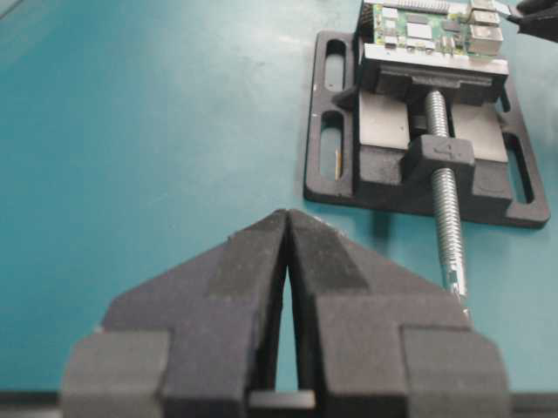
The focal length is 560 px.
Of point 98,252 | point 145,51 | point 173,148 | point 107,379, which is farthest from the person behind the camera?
point 145,51

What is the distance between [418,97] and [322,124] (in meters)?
0.07

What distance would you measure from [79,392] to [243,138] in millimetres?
347

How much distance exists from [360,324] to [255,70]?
406 mm

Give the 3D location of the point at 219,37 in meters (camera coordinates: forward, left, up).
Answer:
(0.487, 0.044, 0.147)

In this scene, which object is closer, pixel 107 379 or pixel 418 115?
pixel 107 379

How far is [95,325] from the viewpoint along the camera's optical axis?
0.997ft

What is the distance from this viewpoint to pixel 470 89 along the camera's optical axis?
0.39 meters

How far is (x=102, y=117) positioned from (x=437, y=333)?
0.38m

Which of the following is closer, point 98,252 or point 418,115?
point 98,252

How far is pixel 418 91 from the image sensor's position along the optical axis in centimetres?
39.1

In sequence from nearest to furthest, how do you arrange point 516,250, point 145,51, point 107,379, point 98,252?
point 107,379, point 98,252, point 516,250, point 145,51

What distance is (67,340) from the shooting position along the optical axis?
0.971ft

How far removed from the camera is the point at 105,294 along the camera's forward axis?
1.035 feet

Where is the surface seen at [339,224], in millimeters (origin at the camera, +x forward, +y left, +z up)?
(363, -46, -12)

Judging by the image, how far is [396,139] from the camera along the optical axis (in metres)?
0.38

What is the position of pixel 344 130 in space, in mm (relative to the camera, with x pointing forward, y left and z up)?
(410, -56, 56)

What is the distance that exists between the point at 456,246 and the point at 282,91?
207 millimetres

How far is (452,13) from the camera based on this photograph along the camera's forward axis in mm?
431

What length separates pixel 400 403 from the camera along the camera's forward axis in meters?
0.07

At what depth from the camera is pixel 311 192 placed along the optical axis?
1.198 feet

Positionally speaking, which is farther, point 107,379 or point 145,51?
point 145,51

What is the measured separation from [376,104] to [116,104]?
0.635 feet
